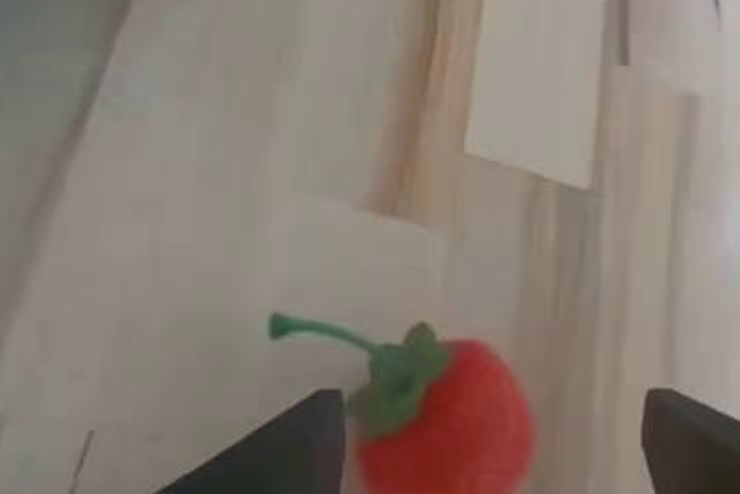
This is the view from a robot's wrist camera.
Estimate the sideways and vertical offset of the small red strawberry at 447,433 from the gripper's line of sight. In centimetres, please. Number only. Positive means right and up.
[-1.0, -1.6]
